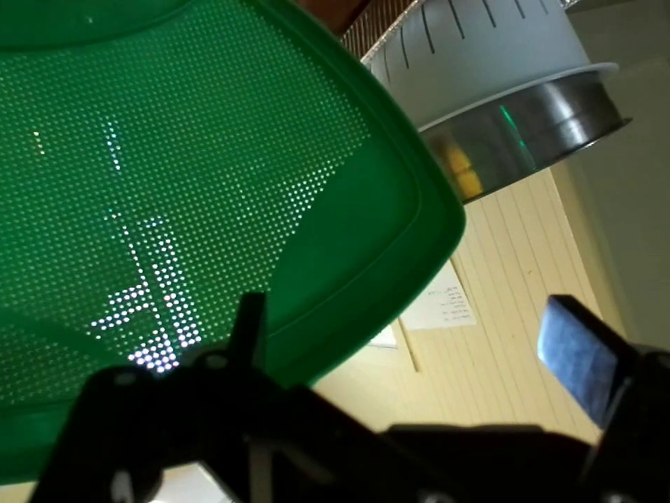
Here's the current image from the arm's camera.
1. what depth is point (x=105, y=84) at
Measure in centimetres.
Roughly 24.6 cm
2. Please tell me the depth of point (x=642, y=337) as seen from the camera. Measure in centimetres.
Roughly 66.8 cm
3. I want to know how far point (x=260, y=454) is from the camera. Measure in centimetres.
Roughly 9.5 cm
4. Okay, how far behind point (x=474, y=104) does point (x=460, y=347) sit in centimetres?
Roughly 169.1 cm
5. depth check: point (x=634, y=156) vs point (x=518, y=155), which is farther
Point (x=634, y=156)
